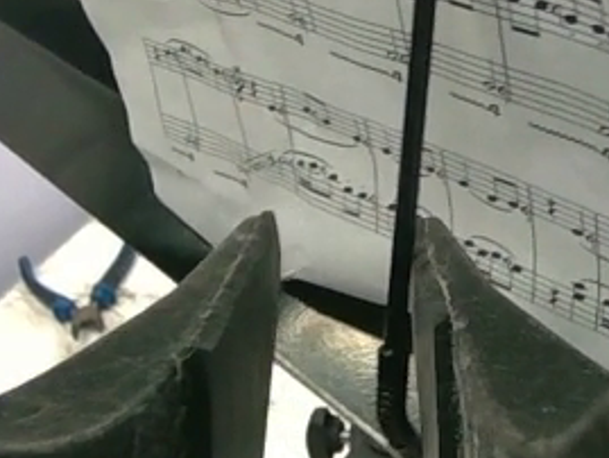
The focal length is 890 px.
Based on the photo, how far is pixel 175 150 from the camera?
0.232 meters

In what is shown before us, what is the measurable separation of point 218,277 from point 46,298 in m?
0.797

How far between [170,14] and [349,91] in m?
0.049

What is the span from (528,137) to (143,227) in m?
0.142

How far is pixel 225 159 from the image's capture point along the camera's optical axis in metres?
0.219

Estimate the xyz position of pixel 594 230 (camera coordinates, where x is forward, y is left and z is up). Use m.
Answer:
(0.151, -0.050, 0.000)

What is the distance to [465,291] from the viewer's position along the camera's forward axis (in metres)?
0.107

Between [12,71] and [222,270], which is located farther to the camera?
[12,71]

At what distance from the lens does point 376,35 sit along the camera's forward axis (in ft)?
0.517

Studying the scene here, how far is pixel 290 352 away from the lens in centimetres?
22.0

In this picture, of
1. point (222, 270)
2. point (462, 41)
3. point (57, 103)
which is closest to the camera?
point (222, 270)

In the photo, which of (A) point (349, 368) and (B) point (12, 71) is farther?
(B) point (12, 71)

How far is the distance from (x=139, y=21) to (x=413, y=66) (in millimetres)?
80

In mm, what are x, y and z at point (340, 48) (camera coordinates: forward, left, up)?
(167, -7, 34)

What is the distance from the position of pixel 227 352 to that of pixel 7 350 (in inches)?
31.82

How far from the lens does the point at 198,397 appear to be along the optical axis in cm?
8.5

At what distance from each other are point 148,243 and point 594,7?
166 mm

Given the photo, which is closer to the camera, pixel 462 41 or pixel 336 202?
pixel 462 41

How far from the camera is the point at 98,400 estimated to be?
3.12 inches

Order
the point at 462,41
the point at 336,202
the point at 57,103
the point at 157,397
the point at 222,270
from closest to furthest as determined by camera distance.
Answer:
the point at 157,397
the point at 222,270
the point at 462,41
the point at 336,202
the point at 57,103

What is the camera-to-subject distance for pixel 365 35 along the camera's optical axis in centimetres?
15.9

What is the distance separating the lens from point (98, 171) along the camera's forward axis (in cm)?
27.8

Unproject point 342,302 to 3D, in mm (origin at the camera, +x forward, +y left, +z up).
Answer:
(217, -10, -17)
